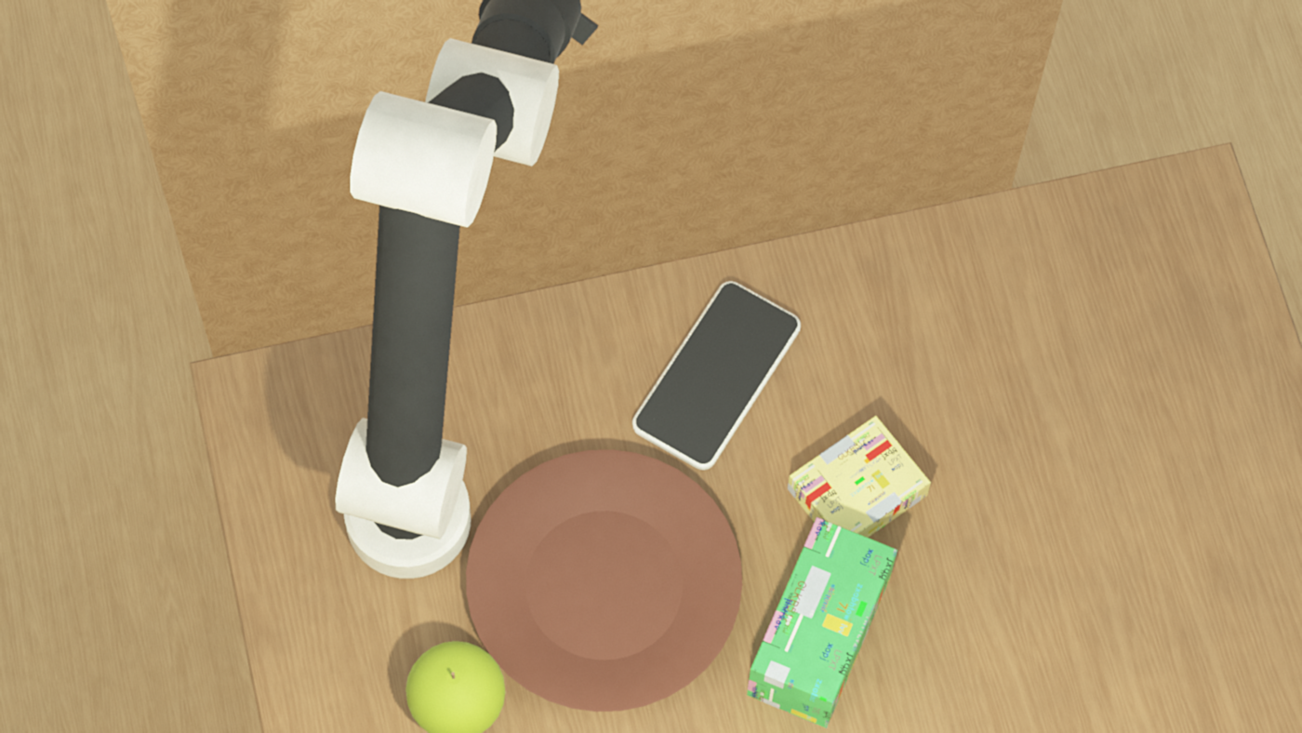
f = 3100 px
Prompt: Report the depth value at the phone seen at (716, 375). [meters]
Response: 2.43

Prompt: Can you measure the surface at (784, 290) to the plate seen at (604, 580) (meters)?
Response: 0.28

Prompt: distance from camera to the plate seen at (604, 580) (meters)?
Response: 2.37

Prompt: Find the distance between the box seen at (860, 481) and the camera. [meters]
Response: 2.37

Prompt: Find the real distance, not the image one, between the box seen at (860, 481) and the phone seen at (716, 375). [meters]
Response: 0.15

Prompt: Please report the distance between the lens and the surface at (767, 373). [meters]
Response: 2.43

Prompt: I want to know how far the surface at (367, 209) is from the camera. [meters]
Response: 3.05

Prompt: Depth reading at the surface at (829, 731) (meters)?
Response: 2.33

